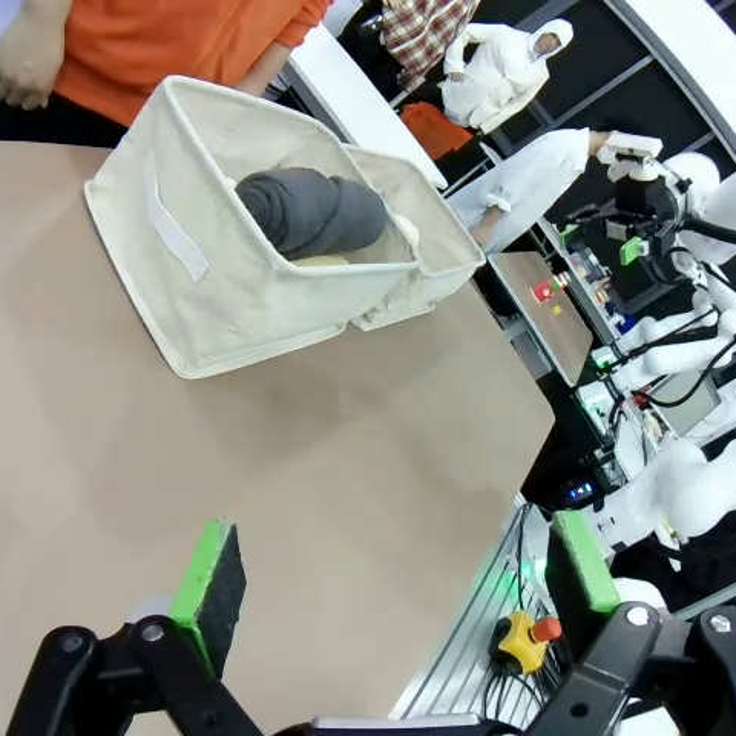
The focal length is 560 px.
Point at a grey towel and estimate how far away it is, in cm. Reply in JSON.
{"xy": [313, 209], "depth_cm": 45.5}
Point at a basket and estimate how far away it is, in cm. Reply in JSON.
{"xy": [206, 230], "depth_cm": 38.5}
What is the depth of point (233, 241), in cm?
37.7
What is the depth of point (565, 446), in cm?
202.3
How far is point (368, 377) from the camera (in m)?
0.657
